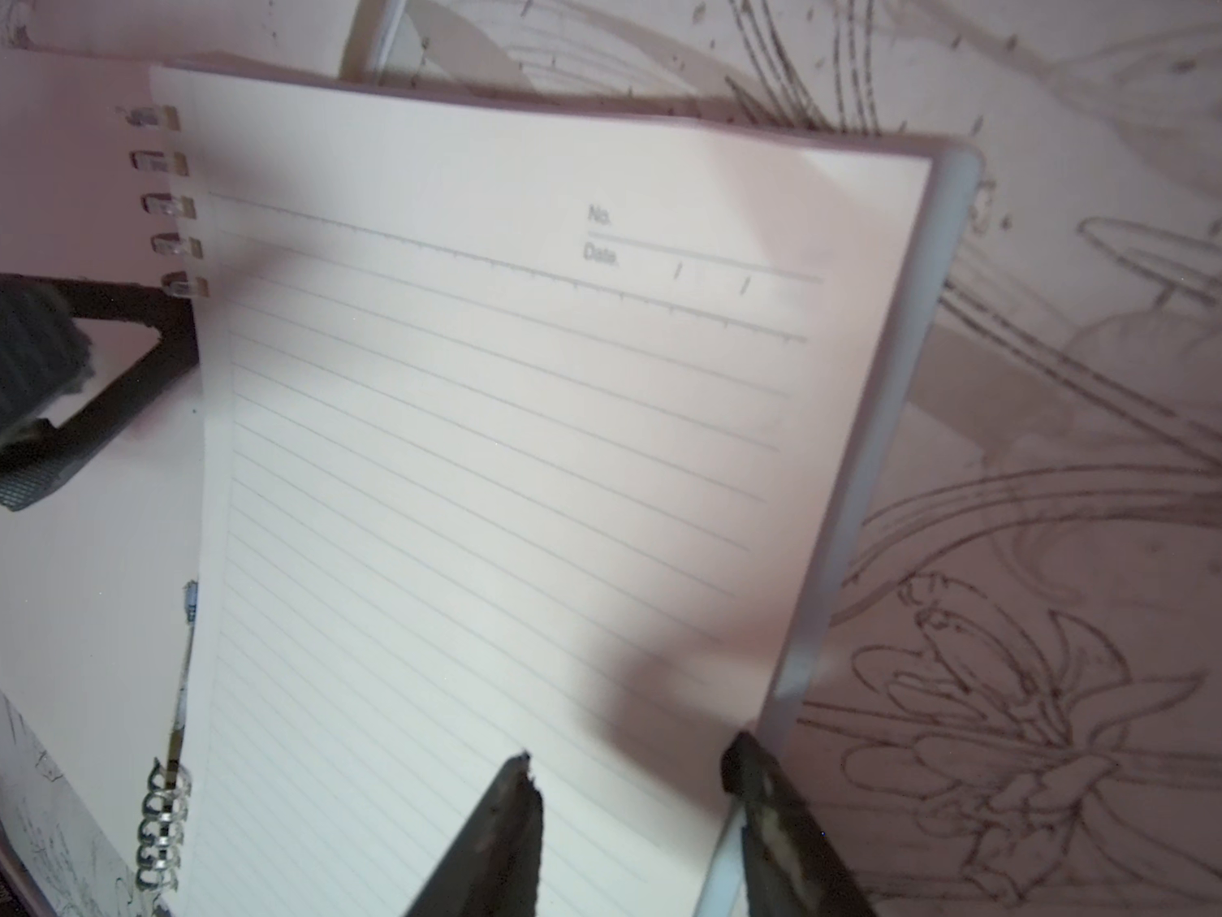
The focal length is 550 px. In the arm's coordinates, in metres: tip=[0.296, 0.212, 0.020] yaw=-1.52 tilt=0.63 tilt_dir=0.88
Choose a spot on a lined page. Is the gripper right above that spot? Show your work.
Lined page: pixel (540, 326)
Where the gripper would land: (671, 755)
Gap right in the picture ≈ -0.023 m
Gap up in the picture ≈ 0.076 m
Picture right, in the arm's axes = (cos(yaw), sin(yaw)) = (cos(-1.52), sin(-1.52)) = (0.051, -0.999)
Picture up, in the arm's axes = (-sin(yaw), cos(yaw)) = (0.999, 0.051)
Move = gap right × picture right + gap up × picture up = -0.023 × (0.051, -0.999) + 0.076 × (0.999, 0.051) = (0.075, 0.027) m
Target = tip + move = (0.296, 0.212) + (0.075, 0.027) = (0.371, 0.239) m
Distance to move = √(0.075² + 0.027²) = 0.080 m
Lined up (within 0.02 m)? 0.080 ≥ 0.02, so no
